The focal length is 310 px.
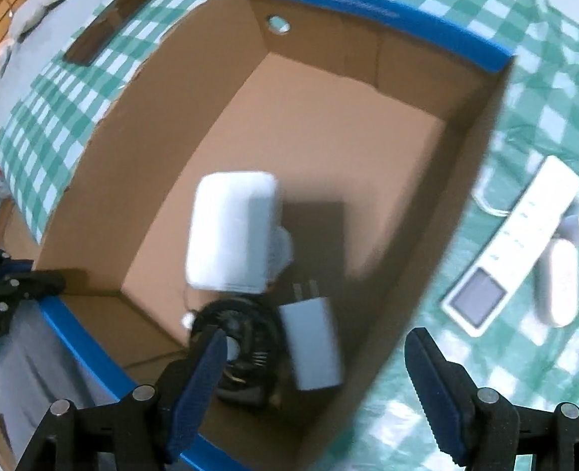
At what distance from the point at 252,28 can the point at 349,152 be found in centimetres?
15.6

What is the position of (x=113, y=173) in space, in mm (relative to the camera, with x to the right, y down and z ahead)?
(-137, -50, 212)

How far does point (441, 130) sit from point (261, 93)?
17.3cm

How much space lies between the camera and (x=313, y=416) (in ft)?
0.719

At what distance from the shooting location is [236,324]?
0.178 m

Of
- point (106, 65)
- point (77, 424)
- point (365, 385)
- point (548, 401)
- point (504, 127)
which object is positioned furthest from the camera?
point (106, 65)

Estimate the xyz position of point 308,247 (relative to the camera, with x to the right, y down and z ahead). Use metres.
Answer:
(0.015, 0.009, 0.247)

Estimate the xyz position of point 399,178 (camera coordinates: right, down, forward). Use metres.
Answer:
(0.090, -0.048, 0.242)

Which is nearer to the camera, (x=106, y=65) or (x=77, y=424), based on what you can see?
(x=77, y=424)

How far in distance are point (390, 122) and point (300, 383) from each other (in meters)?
0.223

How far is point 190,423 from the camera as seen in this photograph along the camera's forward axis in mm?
72

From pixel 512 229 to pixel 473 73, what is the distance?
0.415 feet

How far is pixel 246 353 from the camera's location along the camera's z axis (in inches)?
6.78

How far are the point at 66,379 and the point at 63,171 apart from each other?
0.269 meters

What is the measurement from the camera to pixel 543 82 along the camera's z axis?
21.5cm

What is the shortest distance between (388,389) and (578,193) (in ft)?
0.828

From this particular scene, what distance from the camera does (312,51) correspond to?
25.7 centimetres

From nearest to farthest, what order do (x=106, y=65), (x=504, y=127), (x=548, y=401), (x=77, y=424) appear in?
(x=77, y=424) → (x=548, y=401) → (x=504, y=127) → (x=106, y=65)

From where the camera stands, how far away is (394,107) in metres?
0.254

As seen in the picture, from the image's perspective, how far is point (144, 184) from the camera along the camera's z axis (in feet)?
0.816

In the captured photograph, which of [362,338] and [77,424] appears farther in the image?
[362,338]

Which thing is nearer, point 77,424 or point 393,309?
point 77,424

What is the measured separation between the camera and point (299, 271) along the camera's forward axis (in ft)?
0.803
